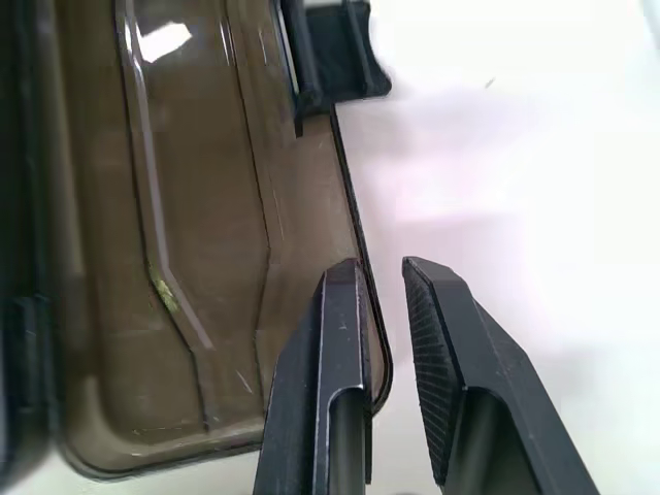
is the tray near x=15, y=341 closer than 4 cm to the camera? no
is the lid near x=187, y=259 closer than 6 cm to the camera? no
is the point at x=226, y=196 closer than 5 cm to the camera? no
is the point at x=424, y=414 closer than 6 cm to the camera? no
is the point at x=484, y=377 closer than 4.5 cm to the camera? no
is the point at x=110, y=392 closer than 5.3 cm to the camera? no
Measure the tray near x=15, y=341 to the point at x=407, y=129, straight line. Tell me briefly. Just about 12.9 cm.
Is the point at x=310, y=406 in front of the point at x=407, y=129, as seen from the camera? yes
